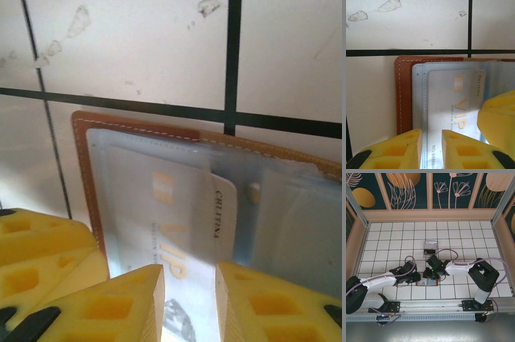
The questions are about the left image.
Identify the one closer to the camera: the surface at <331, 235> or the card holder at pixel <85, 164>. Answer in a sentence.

The surface at <331, 235> is in front.

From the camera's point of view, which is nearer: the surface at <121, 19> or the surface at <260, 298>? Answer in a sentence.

The surface at <260, 298> is nearer the lens.

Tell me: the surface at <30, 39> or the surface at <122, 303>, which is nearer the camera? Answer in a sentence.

The surface at <122, 303> is closest.

